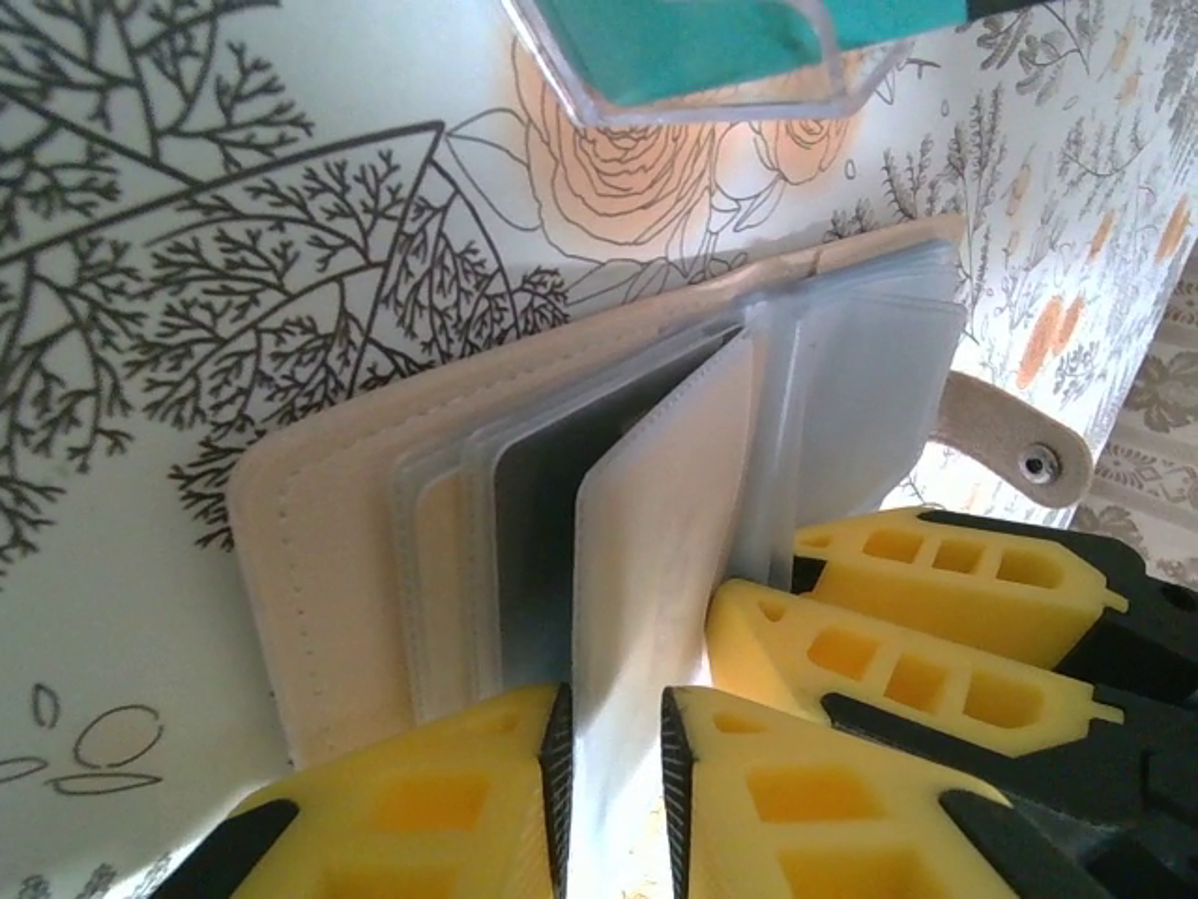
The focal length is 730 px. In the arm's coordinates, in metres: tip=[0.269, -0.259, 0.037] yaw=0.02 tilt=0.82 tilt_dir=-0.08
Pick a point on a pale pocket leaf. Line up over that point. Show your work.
Pale pocket leaf: at (656, 508)
Spot straight below the gripper: (544, 662)
Error right in the picture ~ 0.020 m
Error up in the picture ~ 0.018 m
Picture right, in the arm's axes = (cos(yaw), sin(yaw)) = (cos(0.02), sin(0.02)) = (1.000, 0.020)
Picture up, in the arm's axes = (-sin(yaw), cos(yaw)) = (-0.020, 1.000)
Move = error right * picture right + error up * picture up = 0.020 * (1.000, 0.020) + 0.018 * (-0.020, 1.000) = (0.020, 0.018) m
New position = tip + move = (0.269, -0.259) + (0.020, 0.018) = (0.289, -0.241) m
Length of the move = sqrt(0.020**2 + 0.018**2) = 0.027 m
Lined up already (within 0.02 m)? 0.027 >= 0.02, so no
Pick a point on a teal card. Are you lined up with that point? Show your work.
Teal card: at (712, 38)
Spot straight below the gripper: (544, 662)
Error right in the picture ~ 0.017 m
Error up in the picture ~ 0.076 m
Picture right, in the arm's axes = (cos(yaw), sin(yaw)) = (cos(0.02), sin(0.02)) = (1.000, 0.020)
Picture up, in the arm's axes = (-sin(yaw), cos(yaw)) = (-0.020, 1.000)
Move = error right * picture right + error up * picture up = 0.017 * (1.000, 0.020) + 0.076 * (-0.020, 1.000) = (0.015, 0.076) m
New position = tip + move = (0.269, -0.259) + (0.015, 0.076) = (0.284, -0.183) m
Length of the move = sqrt(0.015**2 + 0.076**2) = 0.077 m
Lined up (within 0.02 m)? 0.077 >= 0.02, so no
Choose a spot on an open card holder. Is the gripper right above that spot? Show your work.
Open card holder: at (319, 544)
Spot straight below the gripper: (544, 662)
Error right in the picture ~ -0.024 m
Error up in the picture ~ 0.032 m
Picture right, in the arm's axes = (cos(yaw), sin(yaw)) = (cos(0.02), sin(0.02)) = (1.000, 0.020)
Picture up, in the arm's axes = (-sin(yaw), cos(yaw)) = (-0.020, 1.000)
Move = error right * picture right + error up * picture up = -0.024 * (1.000, 0.020) + 0.032 * (-0.020, 1.000) = (-0.025, 0.032) m
New position = tip + move = (0.269, -0.259) + (-0.025, 0.032) = (0.244, -0.227) m
Length of the move = sqrt((-0.025)**2 + 0.032**2) = 0.041 m
Lined up (within 0.02 m)? 0.041 >= 0.02, so no
